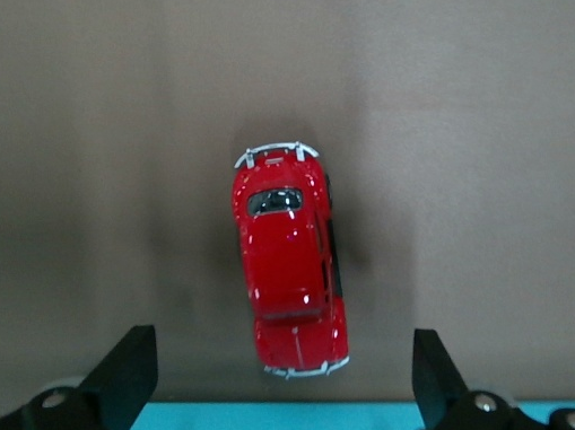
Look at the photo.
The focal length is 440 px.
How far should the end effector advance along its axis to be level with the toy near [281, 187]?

3.3 centimeters.

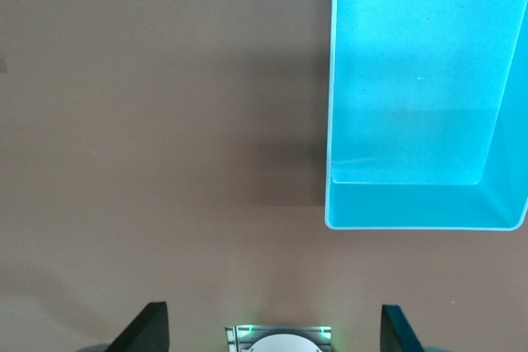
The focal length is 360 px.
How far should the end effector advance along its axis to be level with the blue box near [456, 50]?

30.1 centimeters.

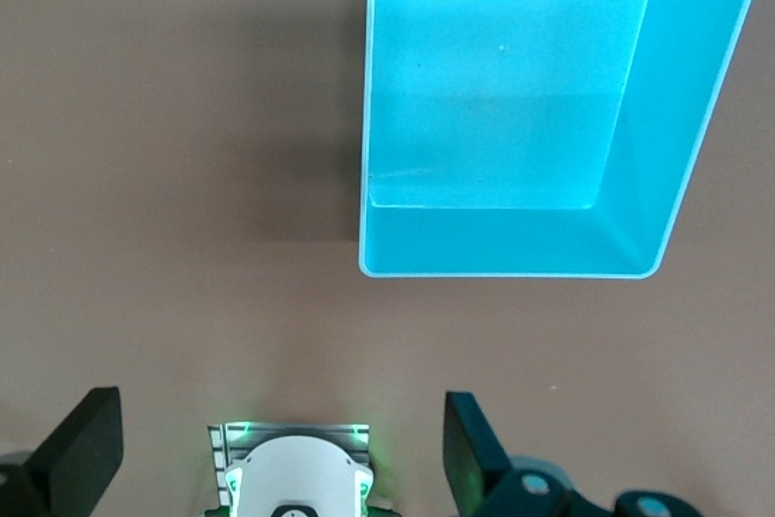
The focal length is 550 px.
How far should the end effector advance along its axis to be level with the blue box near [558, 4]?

30.1 centimeters.

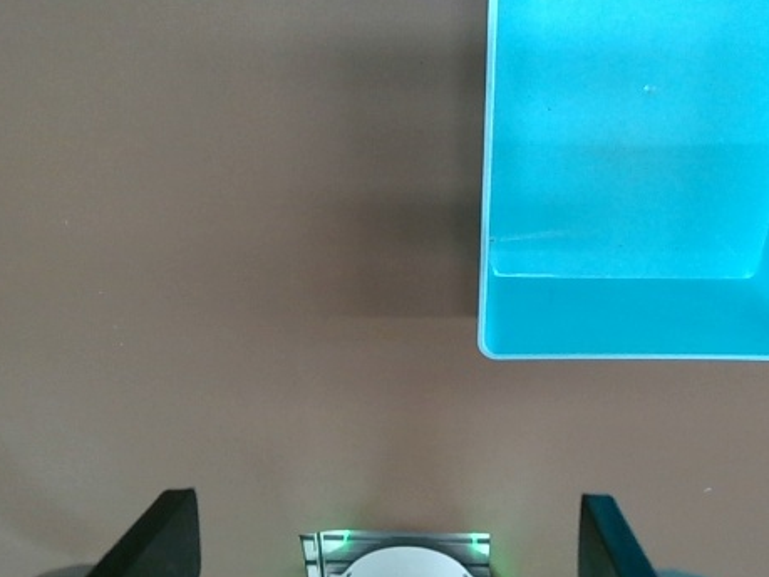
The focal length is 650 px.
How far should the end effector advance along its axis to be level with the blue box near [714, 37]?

30.1 centimeters.

